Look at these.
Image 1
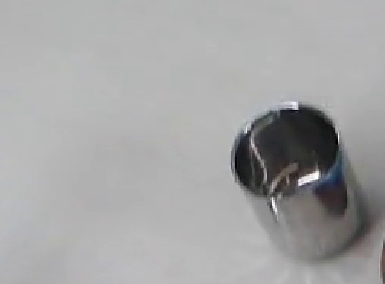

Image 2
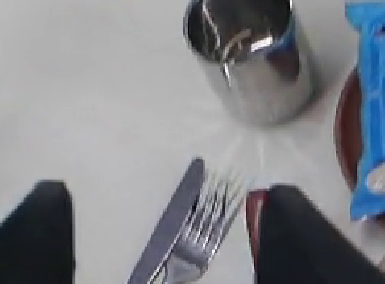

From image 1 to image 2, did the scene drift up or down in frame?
up

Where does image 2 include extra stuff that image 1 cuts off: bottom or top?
bottom

